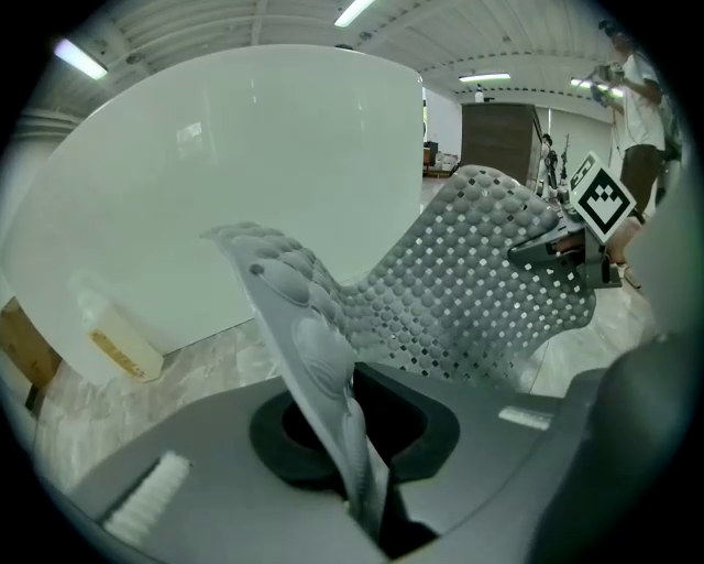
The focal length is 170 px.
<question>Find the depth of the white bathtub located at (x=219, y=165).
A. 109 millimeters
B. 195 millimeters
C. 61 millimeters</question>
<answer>B. 195 millimeters</answer>
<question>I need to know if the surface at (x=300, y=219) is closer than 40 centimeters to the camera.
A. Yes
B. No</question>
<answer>A. Yes</answer>
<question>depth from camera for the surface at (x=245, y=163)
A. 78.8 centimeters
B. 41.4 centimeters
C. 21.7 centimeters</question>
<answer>C. 21.7 centimeters</answer>
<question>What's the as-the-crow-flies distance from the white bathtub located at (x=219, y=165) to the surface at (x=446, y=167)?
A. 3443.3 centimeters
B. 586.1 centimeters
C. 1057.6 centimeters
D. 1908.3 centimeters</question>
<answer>B. 586.1 centimeters</answer>
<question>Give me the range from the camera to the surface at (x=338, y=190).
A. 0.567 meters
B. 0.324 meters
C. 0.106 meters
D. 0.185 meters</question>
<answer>B. 0.324 meters</answer>
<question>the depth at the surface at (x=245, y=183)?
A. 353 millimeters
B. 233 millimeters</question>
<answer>B. 233 millimeters</answer>
